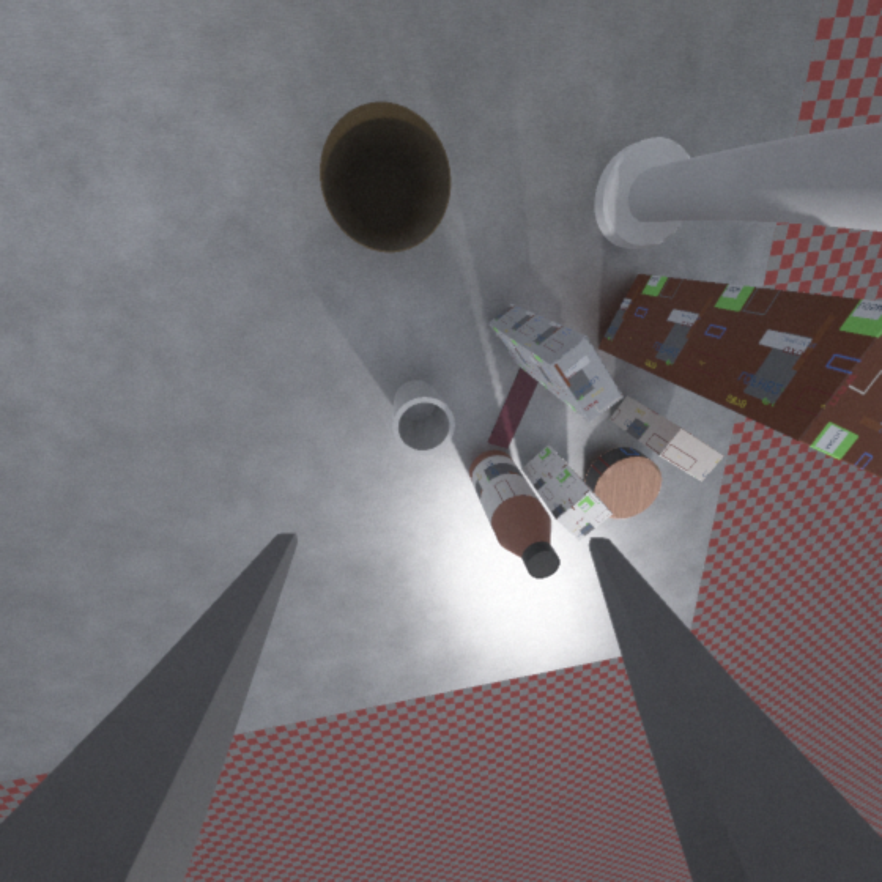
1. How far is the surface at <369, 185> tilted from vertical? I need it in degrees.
90
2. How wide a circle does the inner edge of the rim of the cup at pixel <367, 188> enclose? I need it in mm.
82
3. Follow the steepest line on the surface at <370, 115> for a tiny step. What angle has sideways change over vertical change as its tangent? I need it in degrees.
5
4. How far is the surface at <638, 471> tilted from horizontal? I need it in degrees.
0
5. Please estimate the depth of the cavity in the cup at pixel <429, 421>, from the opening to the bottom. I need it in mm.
65
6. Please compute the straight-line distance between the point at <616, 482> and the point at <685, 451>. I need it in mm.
96
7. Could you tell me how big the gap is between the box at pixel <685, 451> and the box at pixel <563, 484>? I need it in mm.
70
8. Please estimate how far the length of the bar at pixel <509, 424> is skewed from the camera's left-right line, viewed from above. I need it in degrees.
69
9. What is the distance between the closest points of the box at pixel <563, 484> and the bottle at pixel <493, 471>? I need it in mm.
8
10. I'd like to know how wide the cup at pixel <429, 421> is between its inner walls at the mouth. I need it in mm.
48
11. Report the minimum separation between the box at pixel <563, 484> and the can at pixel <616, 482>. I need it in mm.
25
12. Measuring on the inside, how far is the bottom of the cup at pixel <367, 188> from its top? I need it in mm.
109
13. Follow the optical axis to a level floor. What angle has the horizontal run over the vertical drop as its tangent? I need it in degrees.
26
